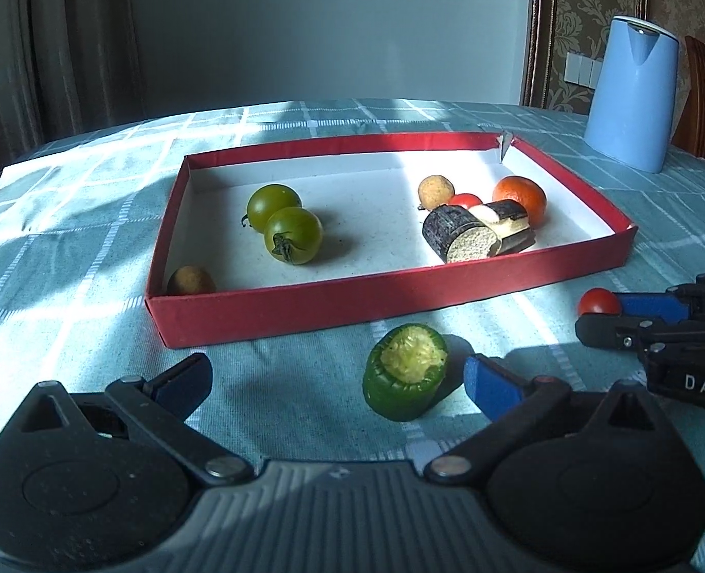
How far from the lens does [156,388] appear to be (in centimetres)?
9.8

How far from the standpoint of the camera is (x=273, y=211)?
23.1 centimetres

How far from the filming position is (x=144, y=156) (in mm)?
379

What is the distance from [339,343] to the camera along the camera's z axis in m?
0.185

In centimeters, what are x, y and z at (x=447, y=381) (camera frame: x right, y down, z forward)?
(4.3, 4.4, 16.8)

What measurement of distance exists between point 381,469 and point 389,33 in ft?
3.749

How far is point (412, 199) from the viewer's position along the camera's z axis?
298mm

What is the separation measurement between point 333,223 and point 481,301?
115mm

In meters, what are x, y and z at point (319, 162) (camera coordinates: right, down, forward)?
(-0.028, -0.107, 0.321)

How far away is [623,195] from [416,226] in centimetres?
27.0

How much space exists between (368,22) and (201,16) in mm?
512

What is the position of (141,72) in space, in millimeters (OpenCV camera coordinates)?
(-698, -703, 985)

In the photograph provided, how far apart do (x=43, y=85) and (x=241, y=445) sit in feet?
3.336

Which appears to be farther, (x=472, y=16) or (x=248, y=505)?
(x=472, y=16)

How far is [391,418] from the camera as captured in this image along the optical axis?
151mm

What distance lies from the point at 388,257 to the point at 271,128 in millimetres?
297

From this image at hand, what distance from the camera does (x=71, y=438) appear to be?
58 mm

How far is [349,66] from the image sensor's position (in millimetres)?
988

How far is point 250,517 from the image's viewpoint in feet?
0.161

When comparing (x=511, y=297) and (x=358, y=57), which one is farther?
(x=358, y=57)

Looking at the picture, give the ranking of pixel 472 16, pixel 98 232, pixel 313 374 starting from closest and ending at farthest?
pixel 313 374
pixel 98 232
pixel 472 16

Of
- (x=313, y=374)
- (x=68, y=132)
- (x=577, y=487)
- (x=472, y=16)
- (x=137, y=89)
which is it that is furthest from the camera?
(x=137, y=89)
